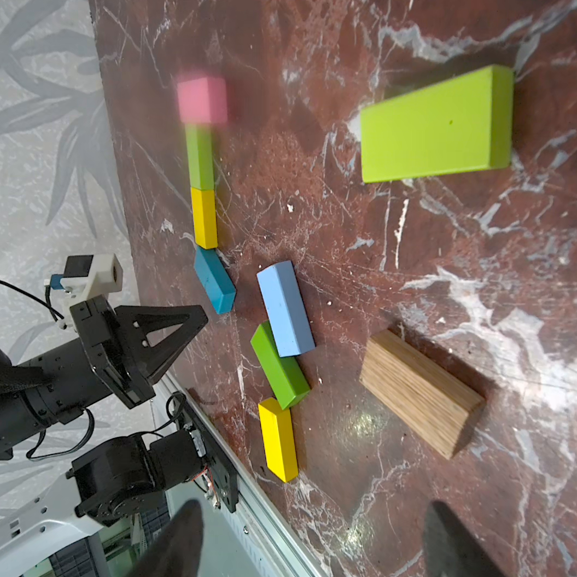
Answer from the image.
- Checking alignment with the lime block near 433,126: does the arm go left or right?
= right
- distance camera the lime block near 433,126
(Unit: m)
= 0.139
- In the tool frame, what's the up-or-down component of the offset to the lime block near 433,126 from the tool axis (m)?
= 0.082 up
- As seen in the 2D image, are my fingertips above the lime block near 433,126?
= no
